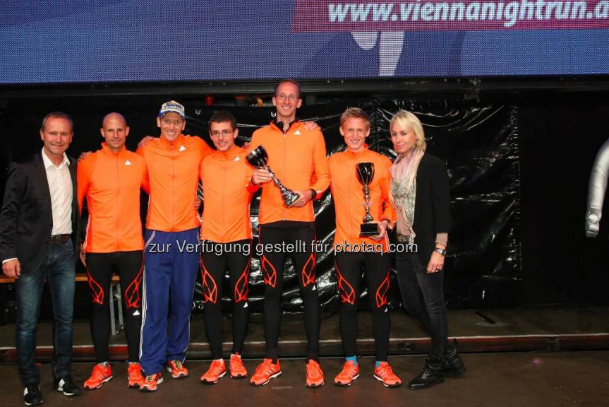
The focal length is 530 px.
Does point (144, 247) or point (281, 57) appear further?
point (281, 57)

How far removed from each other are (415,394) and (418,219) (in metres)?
1.20

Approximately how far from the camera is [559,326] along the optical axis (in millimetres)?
4920

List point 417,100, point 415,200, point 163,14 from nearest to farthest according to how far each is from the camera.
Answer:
point 415,200, point 163,14, point 417,100

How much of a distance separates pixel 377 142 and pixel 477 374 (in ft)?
7.70

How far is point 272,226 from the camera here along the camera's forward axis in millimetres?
3812

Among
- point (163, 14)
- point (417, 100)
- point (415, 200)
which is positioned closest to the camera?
point (415, 200)

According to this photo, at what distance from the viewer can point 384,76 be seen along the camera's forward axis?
458 centimetres

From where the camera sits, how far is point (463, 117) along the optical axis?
5.36 m

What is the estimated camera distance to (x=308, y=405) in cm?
350

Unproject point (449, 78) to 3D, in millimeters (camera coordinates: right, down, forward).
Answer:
(1264, -1096, 4642)

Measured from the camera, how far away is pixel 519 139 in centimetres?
550

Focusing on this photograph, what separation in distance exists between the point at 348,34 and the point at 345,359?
2674 mm

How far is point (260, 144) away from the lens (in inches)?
150

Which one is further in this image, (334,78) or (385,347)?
(334,78)

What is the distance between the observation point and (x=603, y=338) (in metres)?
4.67

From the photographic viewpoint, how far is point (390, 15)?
4.54m

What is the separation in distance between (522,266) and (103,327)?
4.14 metres

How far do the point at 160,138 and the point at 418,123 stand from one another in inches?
75.4

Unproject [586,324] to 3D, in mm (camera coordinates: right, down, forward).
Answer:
(2591, 1113, 4974)

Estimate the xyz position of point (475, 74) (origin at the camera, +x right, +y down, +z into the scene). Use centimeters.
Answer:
(148, -112, 462)

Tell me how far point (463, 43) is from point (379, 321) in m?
2.48
